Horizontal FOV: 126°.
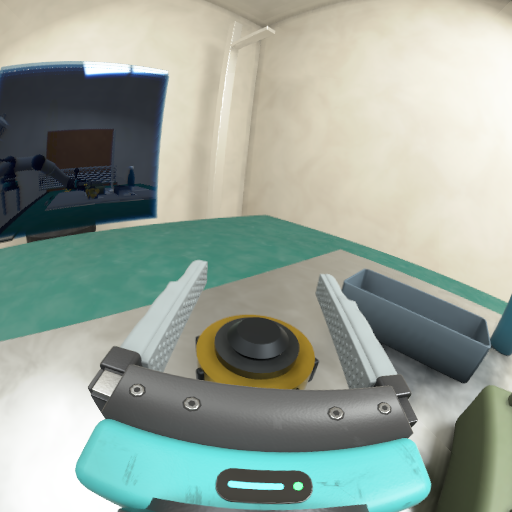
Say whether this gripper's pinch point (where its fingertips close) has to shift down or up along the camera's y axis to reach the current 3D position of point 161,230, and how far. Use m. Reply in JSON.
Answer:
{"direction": "up", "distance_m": 0.088}

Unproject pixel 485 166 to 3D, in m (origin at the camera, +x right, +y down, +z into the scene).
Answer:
(1.217, -0.475, 0.742)

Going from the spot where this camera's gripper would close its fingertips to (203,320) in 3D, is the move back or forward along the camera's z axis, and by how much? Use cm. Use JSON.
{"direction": "forward", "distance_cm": 8.8}

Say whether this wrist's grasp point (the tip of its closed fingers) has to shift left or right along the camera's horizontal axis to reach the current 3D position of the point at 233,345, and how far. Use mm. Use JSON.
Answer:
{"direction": "left", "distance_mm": 18}

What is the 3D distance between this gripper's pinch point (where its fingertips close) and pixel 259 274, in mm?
224

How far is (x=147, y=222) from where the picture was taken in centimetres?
163.8

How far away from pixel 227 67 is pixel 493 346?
1802mm

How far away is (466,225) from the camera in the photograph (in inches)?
35.36

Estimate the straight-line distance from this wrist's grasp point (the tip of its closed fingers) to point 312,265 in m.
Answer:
0.308

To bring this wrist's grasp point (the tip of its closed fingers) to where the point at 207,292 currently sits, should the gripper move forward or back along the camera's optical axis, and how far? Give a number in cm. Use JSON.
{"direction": "forward", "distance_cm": 14.8}

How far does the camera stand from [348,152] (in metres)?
1.359

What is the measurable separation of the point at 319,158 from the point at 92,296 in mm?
1618

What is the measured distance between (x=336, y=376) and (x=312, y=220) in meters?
1.571

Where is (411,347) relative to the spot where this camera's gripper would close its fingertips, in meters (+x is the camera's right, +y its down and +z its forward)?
(0.169, 0.087, 0.040)

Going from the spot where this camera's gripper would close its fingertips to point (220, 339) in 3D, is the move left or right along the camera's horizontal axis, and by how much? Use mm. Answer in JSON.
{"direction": "left", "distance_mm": 28}

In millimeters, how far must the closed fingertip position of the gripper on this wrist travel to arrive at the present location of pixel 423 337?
193

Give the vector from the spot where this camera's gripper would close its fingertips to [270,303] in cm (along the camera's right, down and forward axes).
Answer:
(1.4, 4.7, 14.0)

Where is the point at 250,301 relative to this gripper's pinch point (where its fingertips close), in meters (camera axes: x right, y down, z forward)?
(-0.012, 0.044, 0.139)

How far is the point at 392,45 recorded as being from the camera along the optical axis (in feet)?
2.907

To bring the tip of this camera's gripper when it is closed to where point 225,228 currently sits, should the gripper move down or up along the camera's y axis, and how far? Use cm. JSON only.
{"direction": "up", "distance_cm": 9.9}
